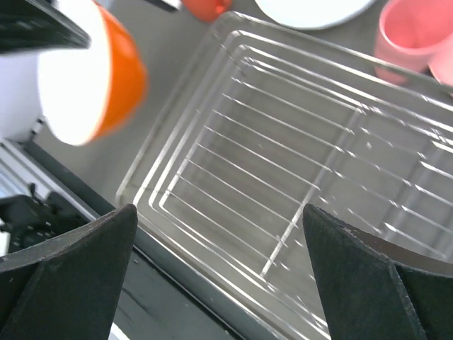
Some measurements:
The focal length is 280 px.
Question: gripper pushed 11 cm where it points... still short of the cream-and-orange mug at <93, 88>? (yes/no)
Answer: yes

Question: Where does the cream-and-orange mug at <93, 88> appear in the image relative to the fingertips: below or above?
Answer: above

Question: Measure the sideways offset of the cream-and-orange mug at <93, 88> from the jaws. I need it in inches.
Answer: left 4.8 in

